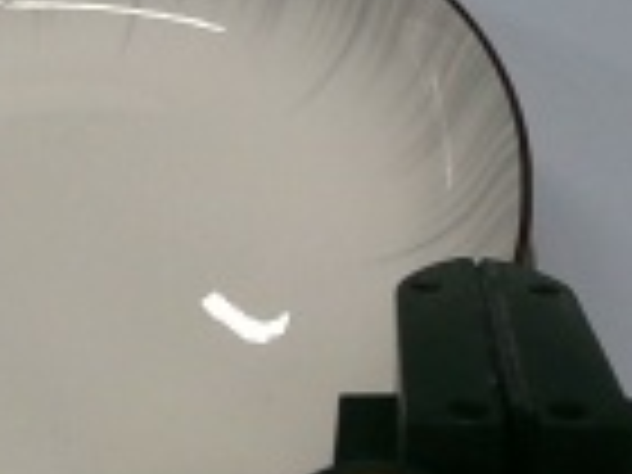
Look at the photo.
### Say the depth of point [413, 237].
The camera is 0.183m from point [413, 237].

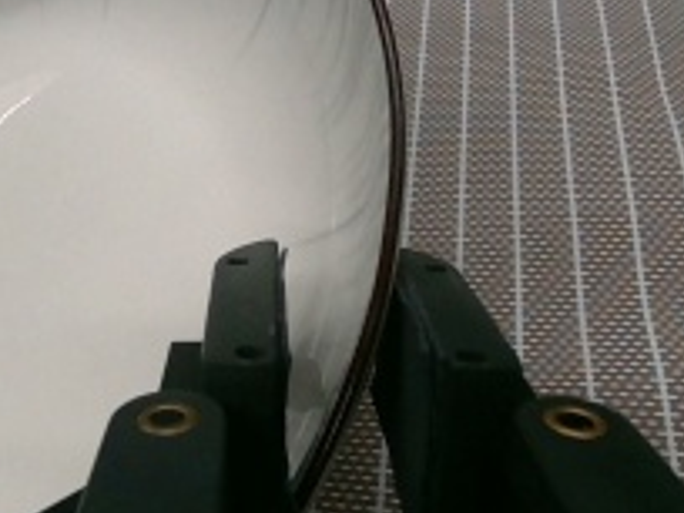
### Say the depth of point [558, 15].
The camera is 0.230m from point [558, 15].

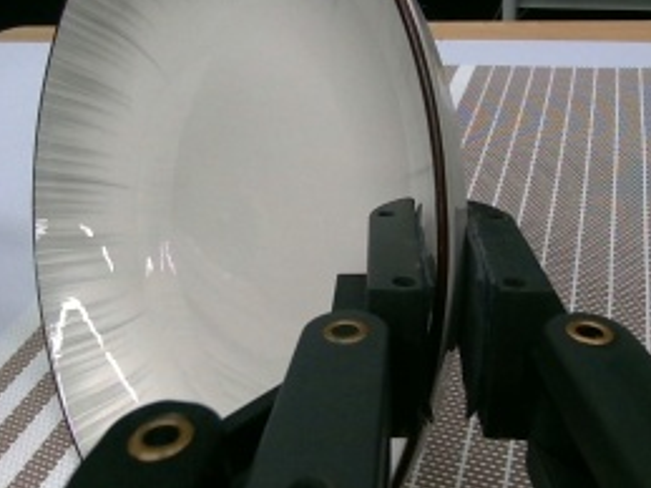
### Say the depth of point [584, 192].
The camera is 0.236m from point [584, 192].

